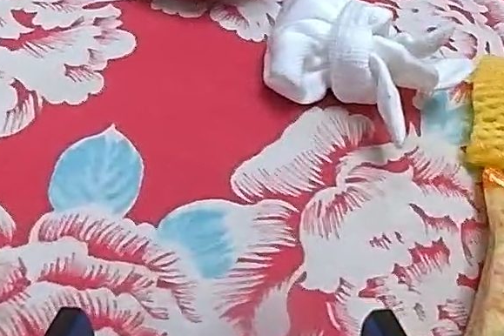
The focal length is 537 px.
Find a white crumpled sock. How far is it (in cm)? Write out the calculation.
Pixel: (345, 49)
Opposite edges: (274, 24), (437, 90)
Span in pixels = √((437 − 274)² + (90 − 24)²) = 176 px
Actual span ≈ 7.0 cm
Distance from the camera = focal length × actual span ÷ span in pixels = 537 × 7.0 ÷ 176 = 21.4 cm
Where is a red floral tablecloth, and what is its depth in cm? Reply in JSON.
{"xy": [153, 145], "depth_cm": 19.3}
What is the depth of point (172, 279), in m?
0.163
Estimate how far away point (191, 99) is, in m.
0.209
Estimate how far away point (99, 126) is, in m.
0.194
